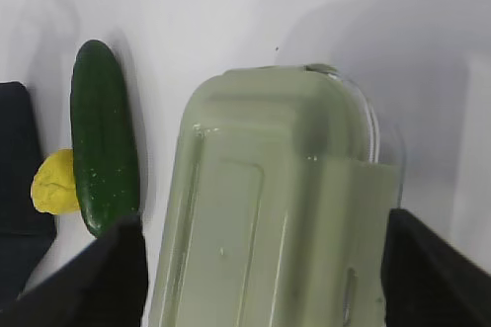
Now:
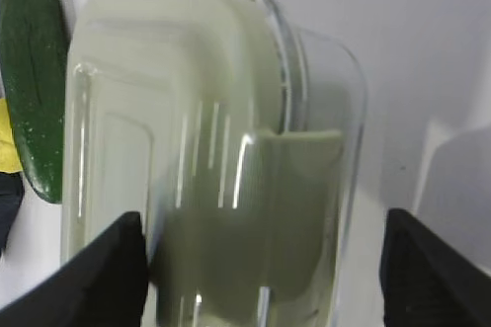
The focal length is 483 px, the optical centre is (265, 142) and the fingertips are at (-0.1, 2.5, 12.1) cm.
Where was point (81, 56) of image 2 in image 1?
[198, 118]
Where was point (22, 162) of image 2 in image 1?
[81, 202]
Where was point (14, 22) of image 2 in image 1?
[87, 89]
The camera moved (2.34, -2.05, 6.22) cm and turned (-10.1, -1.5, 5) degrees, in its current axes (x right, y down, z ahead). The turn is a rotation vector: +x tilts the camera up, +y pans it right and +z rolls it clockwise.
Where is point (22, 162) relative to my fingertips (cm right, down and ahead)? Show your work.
Match in image 1: (81, 202)
Lens distortion: small
With the camera's turn undone = (81, 202) rotated by (10.1, 1.5, -5) degrees = (99, 131)
Parallax in x = 99 - 22 = 77 px
Pixels from centre = 99 - 265 = -166 px
Depth = (focal length * move right - pixels from centre * move ahead) / parallax = (483 * 2.34 - (-166) * 6.22) / 77 = (1130.22 - (-1032.52)) / 77 = 2162.74 / 77 = 28.1 cm
Right of the camera = (x - centre x) * depth / focal length = (22 - 265) * 28.1 / 483 = -14.1 cm
Down from the camera = (y - centre y) * depth / focal length = (162 - 142) * 28.1 / 483 = 1.2 cm
From the fingertips = (right, down, depth) - fingertips = (-14.1, 1.2, 28.1) - (-0.1, 2.5, 12.1) = (-14.0, -1.3, 16.0) cm
Would the fingertips close on that exact spot? no
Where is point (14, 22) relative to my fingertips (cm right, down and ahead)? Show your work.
Match in image 1: (87, 89)
Lens distortion: small
With the camera's turn undone = (87, 89) rotated by (10.1, 1.5, -5) degrees = (88, 17)
Parallax in x = 88 - 14 = 74 px
Pixels from centre = 88 - 265 = -177 px
Depth = (focal length * move right - pixels from centre * move ahead) / parallax = (483 * 2.34 - (-177) * 6.22) / 74 = (1130.22 - (-1100.94)) / 74 = 2231.16 / 74 = 30.2 cm
Right of the camera: about -15.6 cm
Down from the camera: about -7.4 cm
From the fingertips = (right, down, depth) - fingertips = (-15.6, -7.4, 30.2) - (-0.1, 2.5, 12.1) = (-15.5, -9.9, 18.1) cm
Would the fingertips close on that exact spot? no
